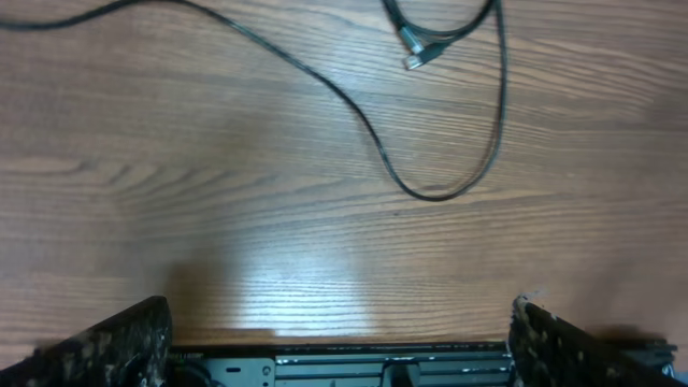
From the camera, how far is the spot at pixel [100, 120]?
0.323 m
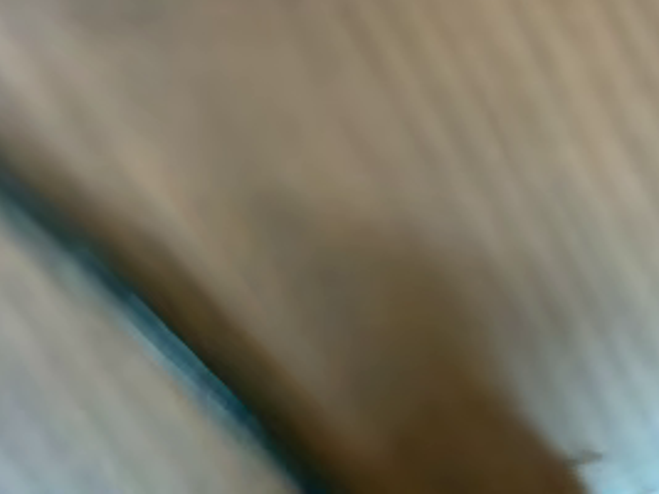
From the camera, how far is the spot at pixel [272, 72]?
0.101 m
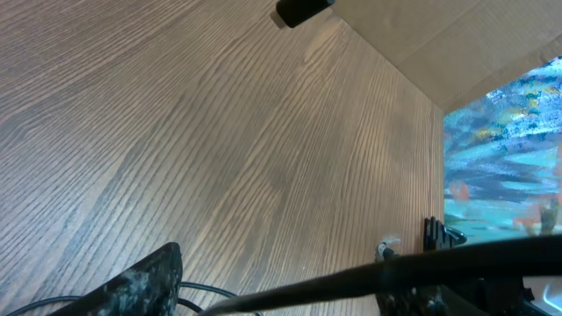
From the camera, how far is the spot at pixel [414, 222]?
0.539 m
